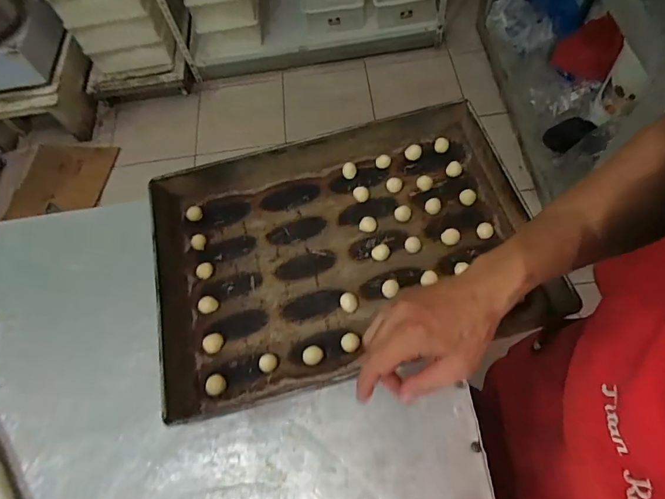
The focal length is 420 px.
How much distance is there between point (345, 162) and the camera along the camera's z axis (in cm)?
68.8

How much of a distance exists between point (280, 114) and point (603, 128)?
1.226 m

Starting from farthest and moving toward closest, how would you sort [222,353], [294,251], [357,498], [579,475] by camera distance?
[294,251] > [222,353] > [357,498] > [579,475]

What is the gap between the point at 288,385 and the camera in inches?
21.37

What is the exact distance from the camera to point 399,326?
14.70 inches

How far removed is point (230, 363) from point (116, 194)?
152.6cm

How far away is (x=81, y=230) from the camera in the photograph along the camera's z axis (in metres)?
0.664

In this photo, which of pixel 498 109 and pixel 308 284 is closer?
pixel 308 284

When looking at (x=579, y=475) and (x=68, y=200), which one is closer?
(x=579, y=475)

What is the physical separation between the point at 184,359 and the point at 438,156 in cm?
48.5

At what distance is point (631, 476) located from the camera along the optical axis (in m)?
0.271

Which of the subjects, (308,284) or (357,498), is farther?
(308,284)

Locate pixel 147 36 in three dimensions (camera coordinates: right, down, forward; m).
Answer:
(-0.754, -0.872, 1.756)

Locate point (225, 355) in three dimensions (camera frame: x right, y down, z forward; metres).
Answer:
(-0.142, 0.140, 0.568)

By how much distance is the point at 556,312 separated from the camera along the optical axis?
20.05 inches

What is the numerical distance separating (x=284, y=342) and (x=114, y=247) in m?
0.300

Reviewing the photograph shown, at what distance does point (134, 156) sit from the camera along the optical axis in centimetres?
183.3

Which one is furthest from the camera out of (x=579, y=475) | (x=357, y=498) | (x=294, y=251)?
(x=294, y=251)

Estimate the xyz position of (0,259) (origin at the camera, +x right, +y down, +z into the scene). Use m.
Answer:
(-0.509, 0.015, 0.666)

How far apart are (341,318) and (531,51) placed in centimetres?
173.2

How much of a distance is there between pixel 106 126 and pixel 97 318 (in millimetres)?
1577

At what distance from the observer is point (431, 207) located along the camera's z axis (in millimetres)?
630

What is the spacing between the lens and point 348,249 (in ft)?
2.046
